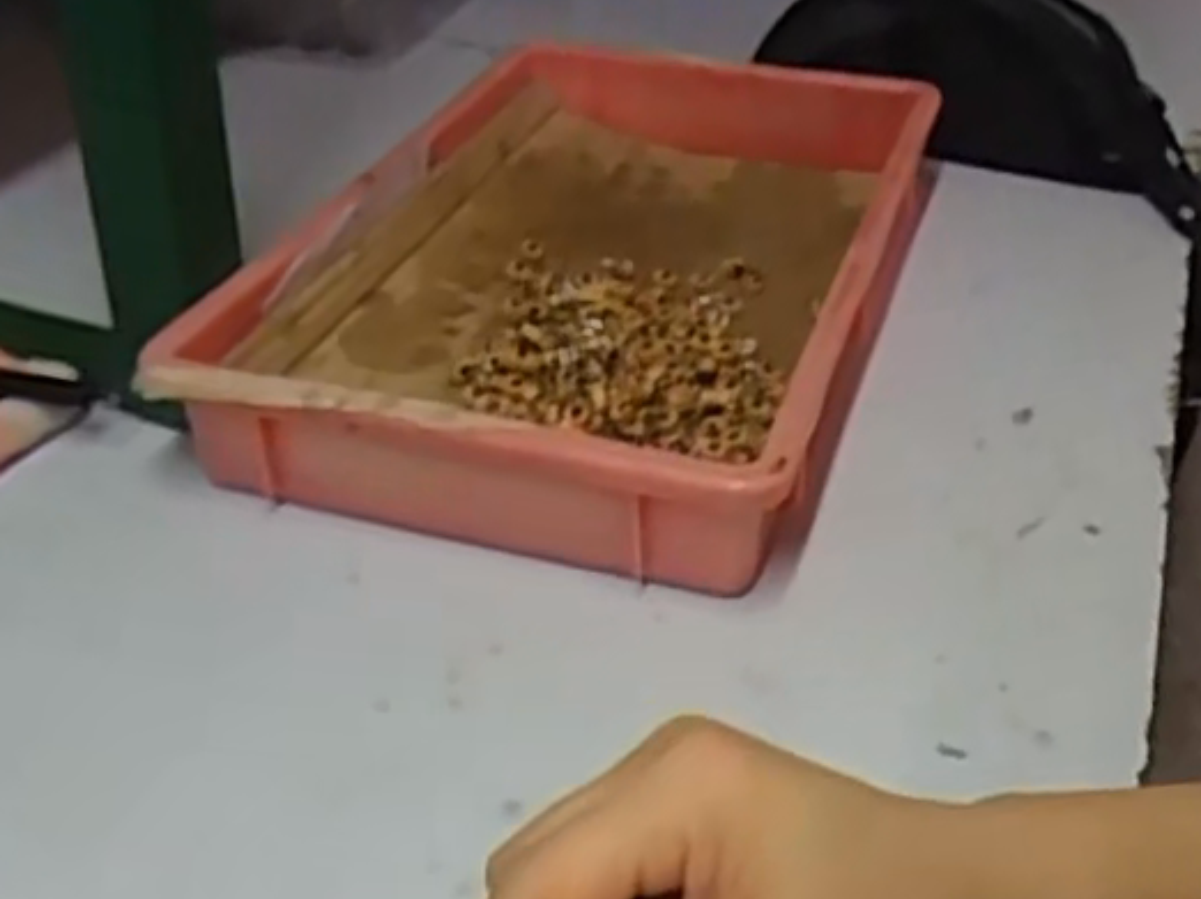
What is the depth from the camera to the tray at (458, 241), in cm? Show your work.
Edges: (147, 342), (823, 489)
Actual size across the line of sight ≈ 31.7 cm
Size in pixels = √((823 − 147)² + (489 − 342)²) = 692 px
Focal length ≈ 1370 px
Distance from the camera = focal length × actual size / size in pixels = 1370 × 31.7 / 692 = 62.8 cm
